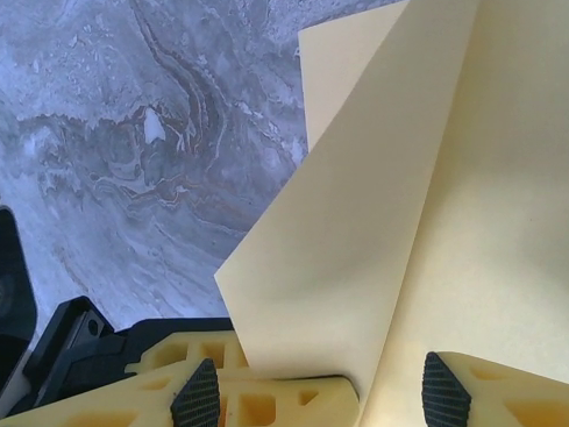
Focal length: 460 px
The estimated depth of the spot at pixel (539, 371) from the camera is 11.1 cm.
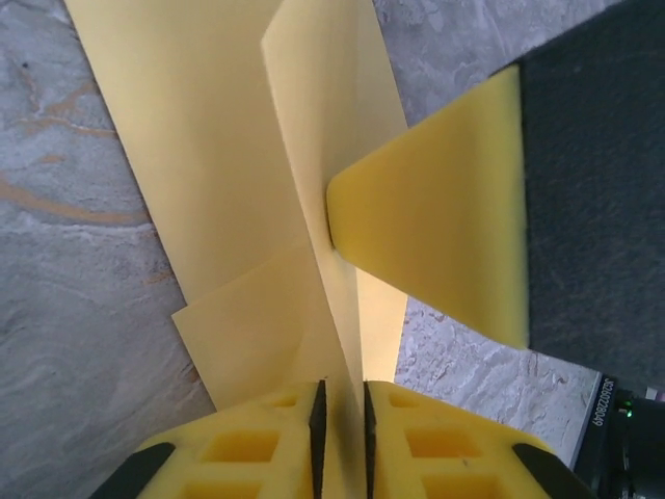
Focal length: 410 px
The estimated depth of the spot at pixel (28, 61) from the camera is 7.0 cm.
